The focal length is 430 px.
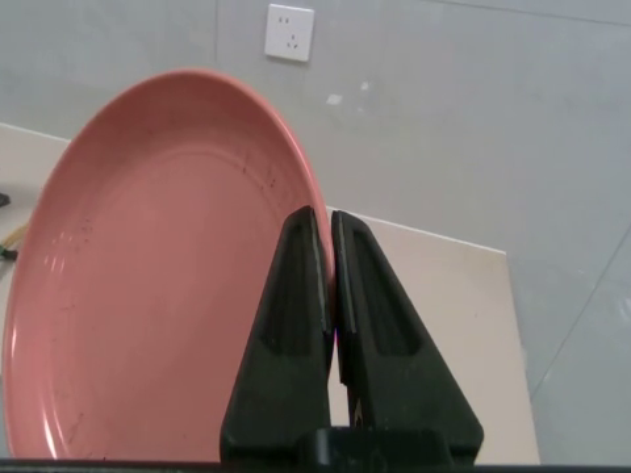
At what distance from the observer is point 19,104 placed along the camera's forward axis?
3.373 ft

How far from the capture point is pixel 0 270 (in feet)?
1.994

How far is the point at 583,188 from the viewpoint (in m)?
0.764

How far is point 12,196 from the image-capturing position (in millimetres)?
804

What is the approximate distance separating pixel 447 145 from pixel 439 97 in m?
0.086

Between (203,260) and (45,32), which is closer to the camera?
(203,260)

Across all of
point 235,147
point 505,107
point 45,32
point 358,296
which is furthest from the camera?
point 45,32

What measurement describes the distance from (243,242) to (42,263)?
4.45 inches

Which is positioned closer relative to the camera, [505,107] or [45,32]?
[505,107]

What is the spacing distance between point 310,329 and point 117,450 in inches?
5.04

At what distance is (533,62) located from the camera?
0.699 meters

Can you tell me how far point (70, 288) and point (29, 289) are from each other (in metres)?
0.019

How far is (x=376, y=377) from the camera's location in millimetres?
80

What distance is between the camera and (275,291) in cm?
9.7

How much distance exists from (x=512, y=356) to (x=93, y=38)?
3.265 feet

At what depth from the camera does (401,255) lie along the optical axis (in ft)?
2.677

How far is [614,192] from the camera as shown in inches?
29.65

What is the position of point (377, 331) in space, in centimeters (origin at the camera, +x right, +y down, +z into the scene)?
(1.3, 2.0, 9.2)

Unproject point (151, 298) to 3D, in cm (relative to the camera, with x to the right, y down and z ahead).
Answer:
(-7.0, 2.7, 18.1)

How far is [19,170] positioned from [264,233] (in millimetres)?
979

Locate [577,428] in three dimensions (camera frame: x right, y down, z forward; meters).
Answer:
(0.586, 0.432, 0.996)

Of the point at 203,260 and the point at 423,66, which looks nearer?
the point at 203,260

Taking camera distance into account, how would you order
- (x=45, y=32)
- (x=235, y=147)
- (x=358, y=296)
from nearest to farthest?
(x=358, y=296), (x=235, y=147), (x=45, y=32)
